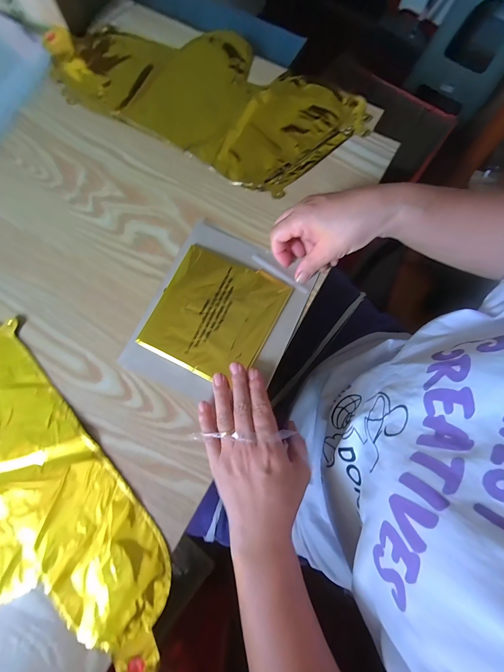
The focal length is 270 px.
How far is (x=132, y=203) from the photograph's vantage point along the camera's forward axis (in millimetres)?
355

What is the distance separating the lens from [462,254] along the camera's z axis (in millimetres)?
298

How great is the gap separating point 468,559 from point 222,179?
0.419 metres

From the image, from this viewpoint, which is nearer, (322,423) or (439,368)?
(439,368)

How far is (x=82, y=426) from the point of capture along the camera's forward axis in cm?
29.2

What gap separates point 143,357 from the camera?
0.304 metres

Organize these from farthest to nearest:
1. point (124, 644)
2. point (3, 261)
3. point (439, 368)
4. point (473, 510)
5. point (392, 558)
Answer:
point (3, 261)
point (124, 644)
point (439, 368)
point (392, 558)
point (473, 510)

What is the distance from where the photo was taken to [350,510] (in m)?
0.291

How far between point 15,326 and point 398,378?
0.417 metres

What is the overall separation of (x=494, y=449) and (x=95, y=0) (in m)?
0.755

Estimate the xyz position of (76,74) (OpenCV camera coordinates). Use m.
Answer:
(-0.259, -0.385, 0.403)

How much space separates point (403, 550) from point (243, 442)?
0.451 feet

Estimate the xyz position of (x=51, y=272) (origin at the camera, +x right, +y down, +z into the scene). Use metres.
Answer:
(-0.244, -0.077, 0.333)

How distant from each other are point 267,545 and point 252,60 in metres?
0.624

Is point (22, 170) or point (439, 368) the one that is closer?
point (439, 368)

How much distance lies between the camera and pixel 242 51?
1.361 ft

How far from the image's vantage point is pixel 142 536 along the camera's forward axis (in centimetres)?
27.0

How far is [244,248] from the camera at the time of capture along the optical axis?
33.7cm

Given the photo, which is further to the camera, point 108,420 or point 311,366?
point 311,366

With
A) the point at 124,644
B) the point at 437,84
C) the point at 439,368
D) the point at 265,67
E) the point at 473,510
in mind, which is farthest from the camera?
the point at 437,84

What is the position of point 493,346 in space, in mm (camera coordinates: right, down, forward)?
(180, 7, 204)

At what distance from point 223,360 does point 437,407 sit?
19.9 cm

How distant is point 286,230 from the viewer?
11.40 inches
